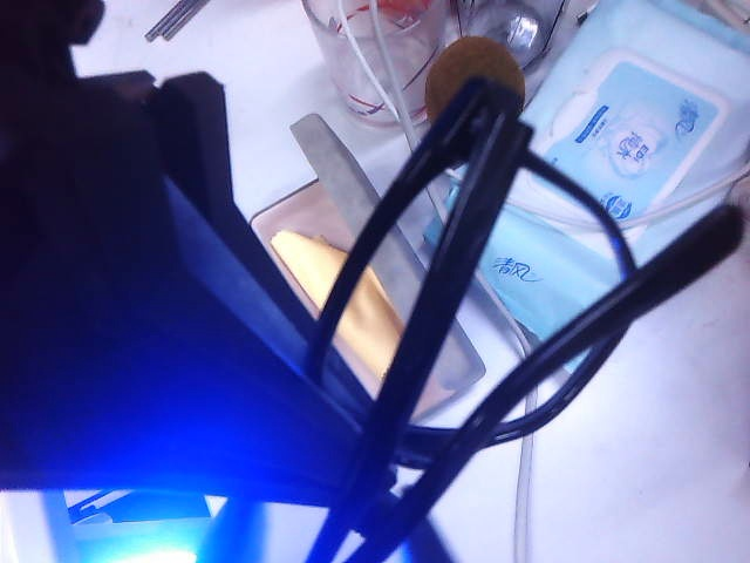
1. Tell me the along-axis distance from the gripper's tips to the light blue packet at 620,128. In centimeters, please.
23.3 cm
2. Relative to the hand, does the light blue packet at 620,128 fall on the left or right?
Right
